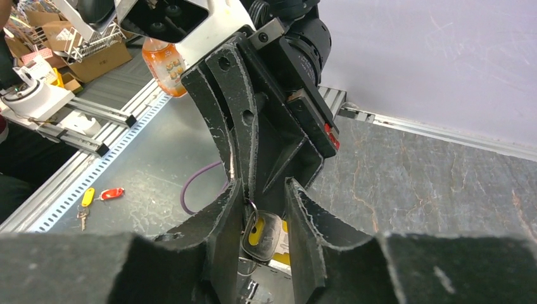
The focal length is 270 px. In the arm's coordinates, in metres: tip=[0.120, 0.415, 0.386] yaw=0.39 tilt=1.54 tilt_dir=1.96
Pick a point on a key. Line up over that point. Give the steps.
Key: at (256, 232)
Going straight down, the gripper lands at: (266, 193)
Gap right in the image ~ -0.005 m
Gap up in the image ~ -0.021 m
Image right, in the arm's axes = (cos(yaw), sin(yaw)) = (cos(0.39), sin(0.39)) = (0.925, 0.380)
Image up, in the arm's axes = (-sin(yaw), cos(yaw)) = (-0.380, 0.925)
Move = gap right * image right + gap up * image up = -0.005 * (0.925, 0.380) + (-0.021) * (-0.380, 0.925) = (0.003, -0.021) m
Goal = tip + move = (0.120, 0.415) + (0.003, -0.021) = (0.123, 0.394) m
Distance to move = sqrt(0.003**2 + (-0.021)**2) = 0.021 m
Lined up already (within 0.02 m)? 0.021 >= 0.02, so no
